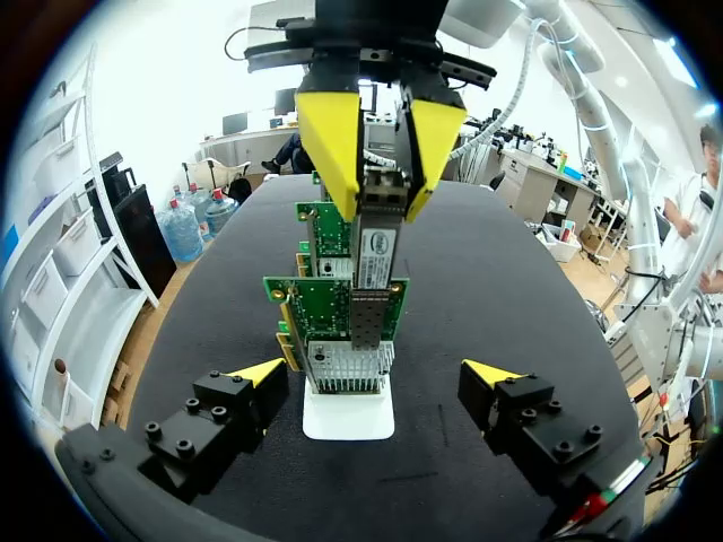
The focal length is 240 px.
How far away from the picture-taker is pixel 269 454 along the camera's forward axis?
0.486ft

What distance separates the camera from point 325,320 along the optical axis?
0.12 m

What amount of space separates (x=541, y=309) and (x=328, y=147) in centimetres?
36.5

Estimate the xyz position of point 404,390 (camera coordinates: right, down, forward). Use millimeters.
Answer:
(31, 109, 208)

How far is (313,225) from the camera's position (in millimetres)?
160

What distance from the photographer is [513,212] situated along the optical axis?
1.806 ft

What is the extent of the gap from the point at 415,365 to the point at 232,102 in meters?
3.47

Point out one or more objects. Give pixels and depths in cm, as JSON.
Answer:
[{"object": "module", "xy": [373, 252], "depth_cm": 8.2}, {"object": "metal port", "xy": [367, 328], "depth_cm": 10.8}]

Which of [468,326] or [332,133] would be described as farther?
[468,326]

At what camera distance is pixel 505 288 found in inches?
12.80

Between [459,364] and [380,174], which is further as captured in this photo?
[459,364]

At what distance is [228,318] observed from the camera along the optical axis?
25.1cm

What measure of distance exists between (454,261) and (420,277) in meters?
0.08

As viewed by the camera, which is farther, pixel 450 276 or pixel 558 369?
pixel 450 276

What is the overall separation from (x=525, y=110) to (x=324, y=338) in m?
3.48

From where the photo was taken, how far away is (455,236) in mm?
423

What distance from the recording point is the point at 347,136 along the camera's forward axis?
68 mm

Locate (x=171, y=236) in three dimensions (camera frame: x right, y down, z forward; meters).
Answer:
(-1.467, -0.289, 1.251)
